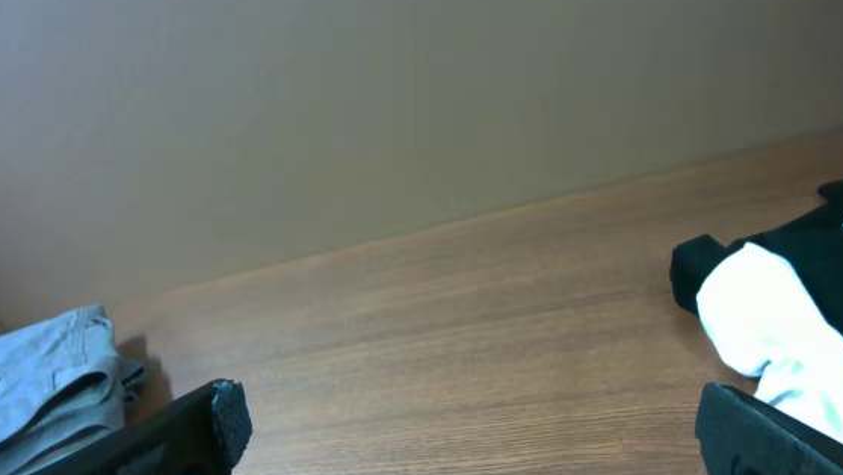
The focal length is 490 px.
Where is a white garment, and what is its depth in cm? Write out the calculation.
Location: (777, 342)
Endpoints: (758, 385), (833, 329)
Apparent size = √((833 − 758)² + (385 − 329)²) = 94 px
Actual size ≈ 5.3 cm
Distance from the camera = focal length × actual size / apparent size = 490 × 5.3 / 94 = 27.6 cm
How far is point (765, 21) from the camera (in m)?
0.498
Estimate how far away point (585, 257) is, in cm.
47.9
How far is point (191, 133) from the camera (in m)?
0.632
